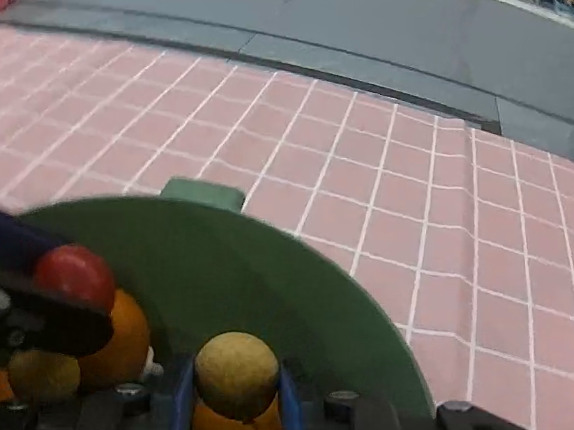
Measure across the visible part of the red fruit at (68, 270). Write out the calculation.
True size ≈ 2.8 cm
Edges: (38, 259), (116, 287)
Size in the image = √((116 − 38)² + (287 − 259)²) = 83 px
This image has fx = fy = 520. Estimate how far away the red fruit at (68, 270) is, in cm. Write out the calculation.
Depth = focal length × true size ÷ size in the image = 520 × 2.8 ÷ 83 = 17.5 cm
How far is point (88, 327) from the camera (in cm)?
15.3
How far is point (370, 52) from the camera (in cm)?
153.5
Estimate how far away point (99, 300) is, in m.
0.162
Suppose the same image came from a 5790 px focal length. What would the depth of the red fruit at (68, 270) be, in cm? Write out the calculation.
Depth = focal length × true size ÷ size in the image = 5790 × 2.8 ÷ 83 = 195.3 cm
